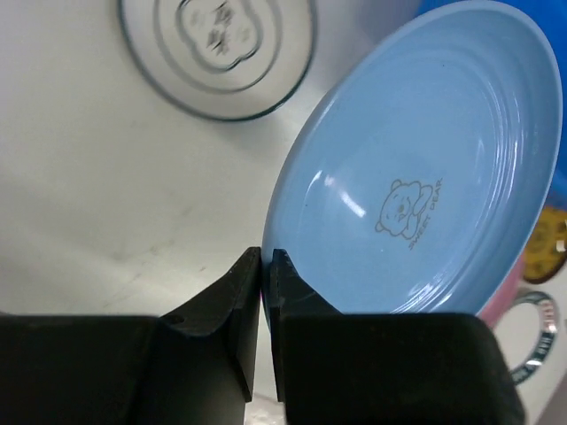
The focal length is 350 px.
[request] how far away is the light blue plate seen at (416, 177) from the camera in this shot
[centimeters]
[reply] Roughly 17.2 cm.
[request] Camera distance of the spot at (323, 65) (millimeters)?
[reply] Roughly 367 mm.
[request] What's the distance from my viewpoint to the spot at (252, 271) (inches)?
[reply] Roughly 4.4 in.
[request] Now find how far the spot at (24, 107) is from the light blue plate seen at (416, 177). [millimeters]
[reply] Roughly 310 mm.
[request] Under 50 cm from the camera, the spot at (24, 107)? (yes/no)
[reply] Yes.
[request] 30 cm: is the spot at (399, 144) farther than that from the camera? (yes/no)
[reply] No.
